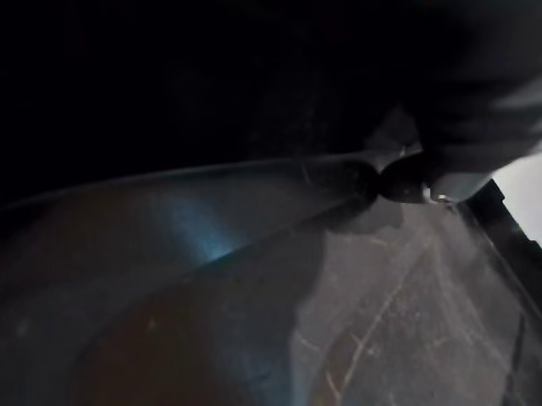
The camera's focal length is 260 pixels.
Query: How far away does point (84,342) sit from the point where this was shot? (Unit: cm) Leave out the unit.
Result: 5.1
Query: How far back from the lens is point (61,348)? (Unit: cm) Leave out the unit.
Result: 4.9
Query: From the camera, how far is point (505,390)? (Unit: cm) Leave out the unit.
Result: 11.3
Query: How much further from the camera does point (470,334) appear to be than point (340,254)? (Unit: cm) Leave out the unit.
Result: 2.6
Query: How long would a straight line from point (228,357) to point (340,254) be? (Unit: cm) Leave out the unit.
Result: 4.8
